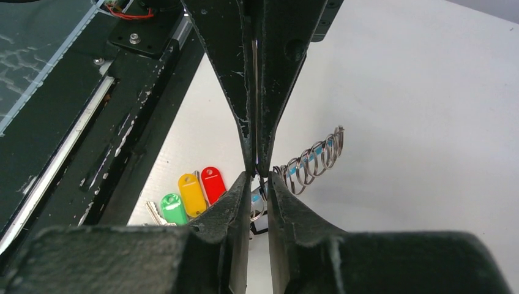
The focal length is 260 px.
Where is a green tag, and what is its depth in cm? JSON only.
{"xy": [172, 205], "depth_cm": 27.9}
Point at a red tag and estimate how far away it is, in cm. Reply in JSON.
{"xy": [211, 177], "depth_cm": 29.5}
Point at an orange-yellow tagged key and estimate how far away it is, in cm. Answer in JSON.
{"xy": [191, 194], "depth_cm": 28.4}
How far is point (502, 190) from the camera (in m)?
0.354
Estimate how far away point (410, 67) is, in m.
0.418
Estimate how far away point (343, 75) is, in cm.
39.0
